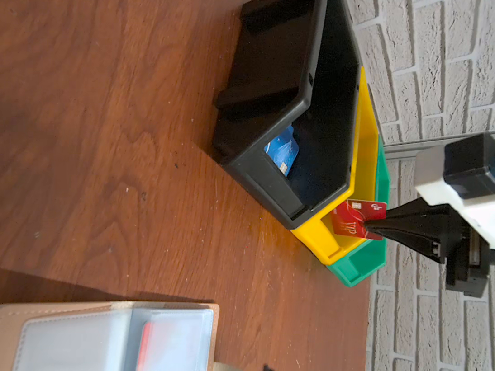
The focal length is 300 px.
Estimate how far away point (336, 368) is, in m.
0.525
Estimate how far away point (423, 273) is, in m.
0.773
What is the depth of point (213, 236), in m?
0.246
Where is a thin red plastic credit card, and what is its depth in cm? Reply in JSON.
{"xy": [354, 221], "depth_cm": 36.2}
